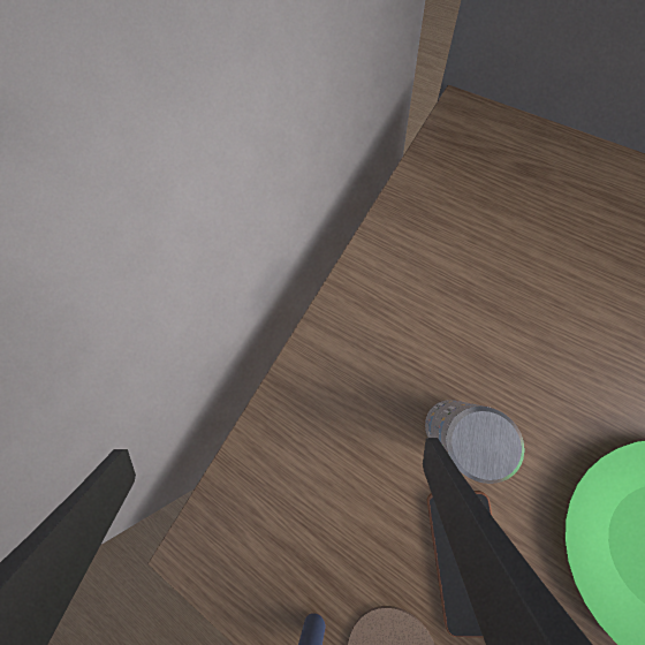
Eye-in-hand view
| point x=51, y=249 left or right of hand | left |
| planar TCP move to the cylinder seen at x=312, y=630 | right: 1 cm / down: 39 cm |
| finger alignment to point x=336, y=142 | right: 4 cm / up: 13 cm |
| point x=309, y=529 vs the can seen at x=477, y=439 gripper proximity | the can seen at x=477, y=439 |
